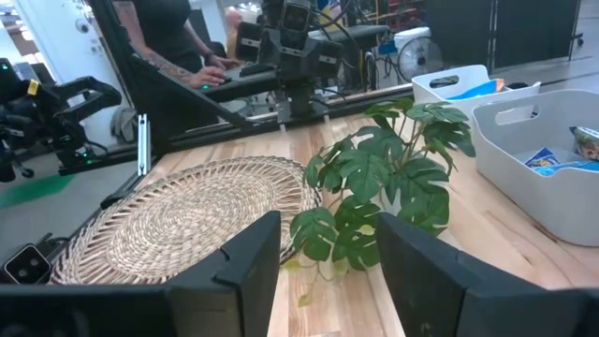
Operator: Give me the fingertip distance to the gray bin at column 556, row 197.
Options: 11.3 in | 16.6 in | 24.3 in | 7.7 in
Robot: 11.3 in
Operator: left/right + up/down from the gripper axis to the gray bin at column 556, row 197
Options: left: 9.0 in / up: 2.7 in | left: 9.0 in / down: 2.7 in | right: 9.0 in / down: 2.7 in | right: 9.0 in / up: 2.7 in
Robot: right: 9.0 in / down: 2.7 in
